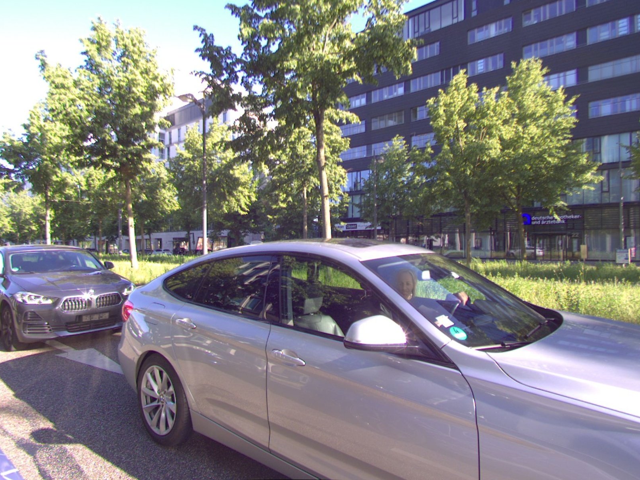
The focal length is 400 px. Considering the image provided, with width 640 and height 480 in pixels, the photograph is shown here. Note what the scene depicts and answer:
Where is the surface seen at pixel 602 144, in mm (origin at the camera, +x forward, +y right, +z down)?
(37082, 24912, -8191)

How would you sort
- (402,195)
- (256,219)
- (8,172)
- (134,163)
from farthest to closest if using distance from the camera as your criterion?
(256,219)
(402,195)
(8,172)
(134,163)

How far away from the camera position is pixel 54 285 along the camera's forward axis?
212 inches

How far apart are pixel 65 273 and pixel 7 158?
19642mm

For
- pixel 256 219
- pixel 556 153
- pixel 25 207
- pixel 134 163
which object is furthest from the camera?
pixel 25 207

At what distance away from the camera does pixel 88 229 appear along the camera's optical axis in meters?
68.4

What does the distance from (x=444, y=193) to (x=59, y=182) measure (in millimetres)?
20700

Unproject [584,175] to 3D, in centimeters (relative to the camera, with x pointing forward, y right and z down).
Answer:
(2885, 1815, -434)

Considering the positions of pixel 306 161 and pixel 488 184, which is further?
pixel 488 184

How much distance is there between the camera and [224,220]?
1761 inches

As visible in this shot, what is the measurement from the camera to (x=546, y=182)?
2620 centimetres

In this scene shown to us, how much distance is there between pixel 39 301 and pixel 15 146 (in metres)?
20.6

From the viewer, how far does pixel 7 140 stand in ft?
68.1

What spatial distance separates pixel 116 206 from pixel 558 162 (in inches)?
1620

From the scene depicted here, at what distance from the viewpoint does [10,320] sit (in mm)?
5304

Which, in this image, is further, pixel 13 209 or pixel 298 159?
pixel 13 209

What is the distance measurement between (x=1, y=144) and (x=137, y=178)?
1070 cm

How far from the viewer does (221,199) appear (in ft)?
97.9

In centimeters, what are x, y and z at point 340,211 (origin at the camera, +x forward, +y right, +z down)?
(3865, 194, -268)

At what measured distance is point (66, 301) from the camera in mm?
5442

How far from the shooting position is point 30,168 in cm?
2171

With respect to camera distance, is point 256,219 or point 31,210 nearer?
point 256,219

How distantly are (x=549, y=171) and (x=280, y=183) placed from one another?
16822mm
